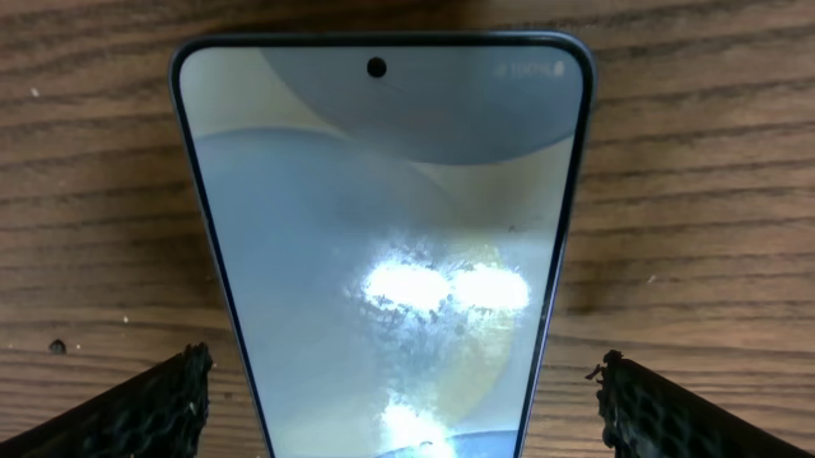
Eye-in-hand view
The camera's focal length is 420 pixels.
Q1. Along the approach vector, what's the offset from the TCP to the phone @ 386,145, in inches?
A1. 0.3 inches.

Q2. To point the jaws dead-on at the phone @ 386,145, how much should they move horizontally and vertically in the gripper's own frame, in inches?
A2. Left by 0.1 inches and up by 2.0 inches.

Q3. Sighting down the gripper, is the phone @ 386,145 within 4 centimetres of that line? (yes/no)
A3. No.

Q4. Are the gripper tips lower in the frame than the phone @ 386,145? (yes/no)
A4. Yes.

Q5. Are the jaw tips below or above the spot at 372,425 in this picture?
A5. Above.

